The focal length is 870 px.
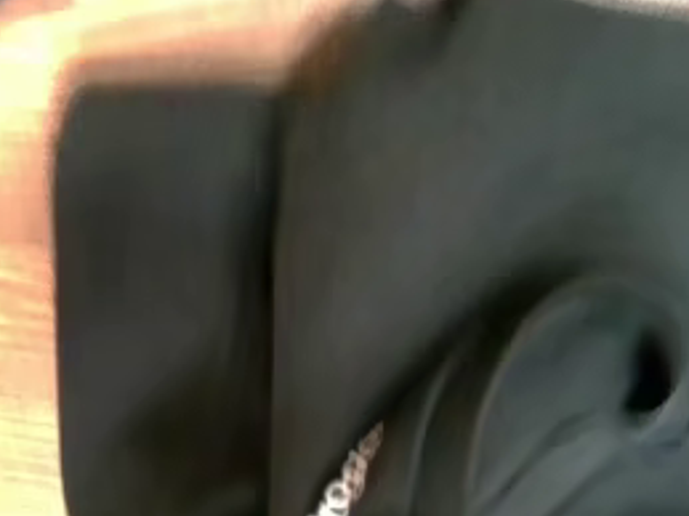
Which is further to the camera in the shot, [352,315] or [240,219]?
[240,219]

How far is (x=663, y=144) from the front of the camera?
252 mm

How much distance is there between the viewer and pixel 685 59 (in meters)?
0.248

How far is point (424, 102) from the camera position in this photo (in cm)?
23.7

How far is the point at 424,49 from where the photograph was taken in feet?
0.782

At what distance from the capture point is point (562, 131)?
0.807 ft

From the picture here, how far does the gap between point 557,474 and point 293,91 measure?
0.416 feet

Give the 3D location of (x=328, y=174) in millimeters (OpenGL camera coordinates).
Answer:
(-5, 22, -234)

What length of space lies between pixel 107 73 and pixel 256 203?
0.188 feet

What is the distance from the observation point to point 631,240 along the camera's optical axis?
0.253 meters

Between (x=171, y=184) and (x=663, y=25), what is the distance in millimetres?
136

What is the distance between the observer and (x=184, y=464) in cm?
26.0

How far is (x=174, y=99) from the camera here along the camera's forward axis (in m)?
0.249

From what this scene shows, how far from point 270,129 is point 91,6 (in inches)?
2.43

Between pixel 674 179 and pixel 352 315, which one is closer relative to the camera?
pixel 352 315

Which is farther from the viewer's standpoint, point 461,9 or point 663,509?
point 663,509

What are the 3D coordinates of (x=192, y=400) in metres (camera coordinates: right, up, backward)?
(-0.047, -0.044, -0.261)

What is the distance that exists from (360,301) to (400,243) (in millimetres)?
18

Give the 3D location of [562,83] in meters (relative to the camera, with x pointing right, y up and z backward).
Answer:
(0.055, 0.045, -0.245)

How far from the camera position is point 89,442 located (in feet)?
0.862
